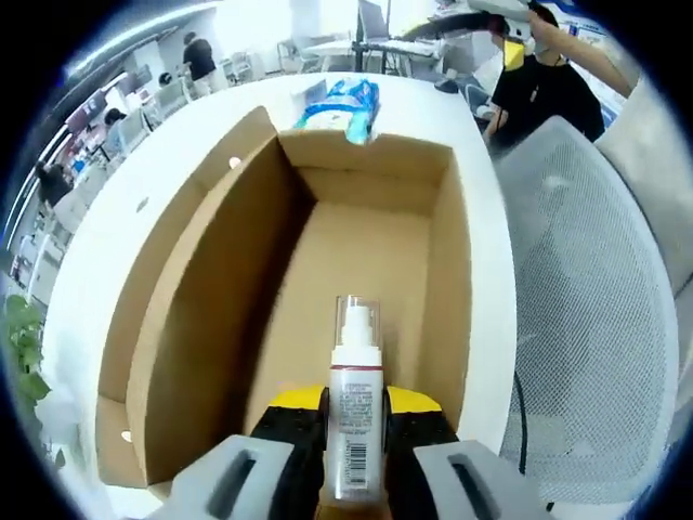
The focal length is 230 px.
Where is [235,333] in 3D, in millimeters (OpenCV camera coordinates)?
(-96, 40, 160)

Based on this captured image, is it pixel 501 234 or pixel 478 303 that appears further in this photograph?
pixel 501 234

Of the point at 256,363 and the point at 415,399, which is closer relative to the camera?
the point at 415,399

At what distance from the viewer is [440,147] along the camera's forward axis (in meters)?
0.151

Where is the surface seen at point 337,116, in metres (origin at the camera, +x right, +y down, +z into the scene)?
(-0.028, -0.232, 0.257)

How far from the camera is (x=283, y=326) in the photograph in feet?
0.598

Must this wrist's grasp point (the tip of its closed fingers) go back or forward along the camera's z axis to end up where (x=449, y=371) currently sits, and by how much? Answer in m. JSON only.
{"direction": "back", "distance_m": 0.021}

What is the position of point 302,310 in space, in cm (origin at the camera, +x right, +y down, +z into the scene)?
(-4.6, 2.4, 18.8)

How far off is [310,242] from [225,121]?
466 mm

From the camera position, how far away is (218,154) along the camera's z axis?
0.195 meters

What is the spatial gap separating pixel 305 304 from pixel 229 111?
61.5 centimetres

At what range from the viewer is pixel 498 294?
7.71 inches

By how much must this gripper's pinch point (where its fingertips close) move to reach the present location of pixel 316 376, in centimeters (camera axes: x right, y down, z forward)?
(-2.9, 2.3, 4.1)

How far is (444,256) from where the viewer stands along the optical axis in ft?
0.504

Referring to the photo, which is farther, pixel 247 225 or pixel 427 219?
pixel 427 219

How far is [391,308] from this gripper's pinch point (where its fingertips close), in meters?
0.079

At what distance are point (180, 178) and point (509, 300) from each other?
0.528 m

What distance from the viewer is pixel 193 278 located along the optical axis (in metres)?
0.114

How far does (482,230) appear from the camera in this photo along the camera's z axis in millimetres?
228

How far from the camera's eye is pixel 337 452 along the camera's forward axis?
0.271 ft

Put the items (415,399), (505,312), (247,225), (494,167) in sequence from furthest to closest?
(494,167), (505,312), (247,225), (415,399)

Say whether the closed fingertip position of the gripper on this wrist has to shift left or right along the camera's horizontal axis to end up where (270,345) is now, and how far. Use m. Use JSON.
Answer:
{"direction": "left", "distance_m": 0.070}

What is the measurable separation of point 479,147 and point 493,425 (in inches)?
16.08

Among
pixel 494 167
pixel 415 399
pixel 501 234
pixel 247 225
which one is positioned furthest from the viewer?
pixel 494 167

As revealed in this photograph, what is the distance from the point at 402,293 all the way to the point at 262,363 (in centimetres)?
13.3

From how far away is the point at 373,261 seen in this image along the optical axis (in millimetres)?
208

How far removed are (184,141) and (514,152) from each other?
0.705 meters
